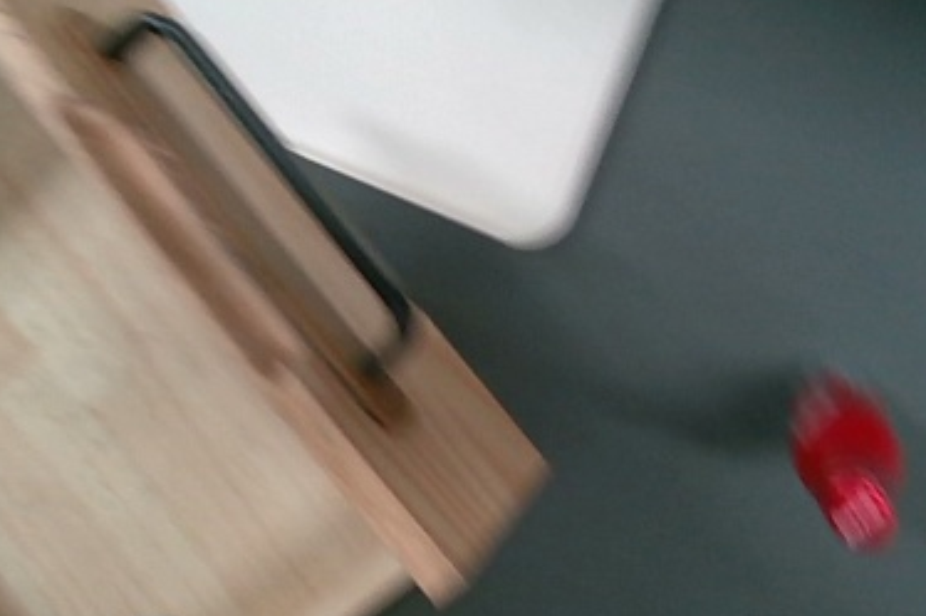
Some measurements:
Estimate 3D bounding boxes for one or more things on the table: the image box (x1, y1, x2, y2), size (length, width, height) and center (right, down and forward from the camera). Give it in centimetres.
1. red bottle: [792, 376, 904, 549]; [5.1, 4.9, 17.1]; [19.6, 6.6, 49.3] cm

